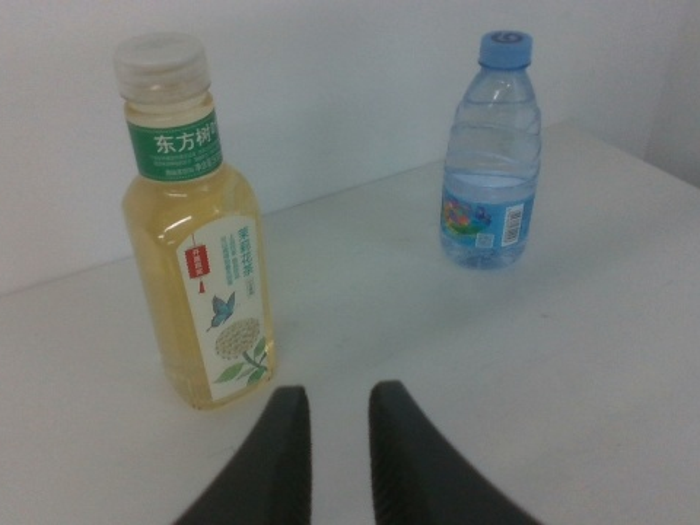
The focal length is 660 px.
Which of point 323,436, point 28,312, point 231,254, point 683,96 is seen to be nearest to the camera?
point 231,254

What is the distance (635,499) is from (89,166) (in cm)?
40.5

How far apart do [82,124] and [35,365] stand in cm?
16.7

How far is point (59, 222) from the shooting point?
0.483 meters

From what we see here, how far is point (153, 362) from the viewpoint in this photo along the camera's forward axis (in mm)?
435

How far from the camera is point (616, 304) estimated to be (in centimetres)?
47.0

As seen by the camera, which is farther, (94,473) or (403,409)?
(94,473)

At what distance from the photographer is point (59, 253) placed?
1.624 feet

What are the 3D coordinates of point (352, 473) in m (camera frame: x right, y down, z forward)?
(0.001, 0.115, 0.360)

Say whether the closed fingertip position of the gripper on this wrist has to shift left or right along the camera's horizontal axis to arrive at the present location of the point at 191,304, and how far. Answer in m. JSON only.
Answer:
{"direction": "left", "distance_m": 0.083}

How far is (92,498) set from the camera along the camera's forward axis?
1.141 ft

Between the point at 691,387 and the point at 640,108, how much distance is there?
45.9cm

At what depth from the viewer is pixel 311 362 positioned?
0.433 metres

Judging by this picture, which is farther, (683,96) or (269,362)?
(683,96)

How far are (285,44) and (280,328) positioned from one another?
0.713 ft

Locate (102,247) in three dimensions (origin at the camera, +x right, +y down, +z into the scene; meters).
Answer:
(-0.193, -0.012, 0.511)

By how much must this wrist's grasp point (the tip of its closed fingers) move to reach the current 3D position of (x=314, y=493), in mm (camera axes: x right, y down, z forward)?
(-19, 92, 231)

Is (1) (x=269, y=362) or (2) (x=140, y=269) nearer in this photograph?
(2) (x=140, y=269)

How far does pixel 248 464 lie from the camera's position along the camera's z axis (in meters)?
0.088

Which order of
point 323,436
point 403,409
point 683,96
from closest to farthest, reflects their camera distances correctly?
point 403,409, point 323,436, point 683,96

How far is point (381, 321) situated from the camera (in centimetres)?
46.4

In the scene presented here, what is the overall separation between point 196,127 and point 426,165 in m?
0.381

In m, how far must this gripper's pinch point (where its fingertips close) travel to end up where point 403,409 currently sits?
0.011

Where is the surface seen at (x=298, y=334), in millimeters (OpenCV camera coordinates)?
(-36, 50, 456)

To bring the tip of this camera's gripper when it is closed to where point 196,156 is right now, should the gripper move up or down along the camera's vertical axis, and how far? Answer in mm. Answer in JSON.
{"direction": "up", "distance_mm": 81}

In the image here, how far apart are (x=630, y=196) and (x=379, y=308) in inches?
10.74

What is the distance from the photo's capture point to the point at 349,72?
545 millimetres
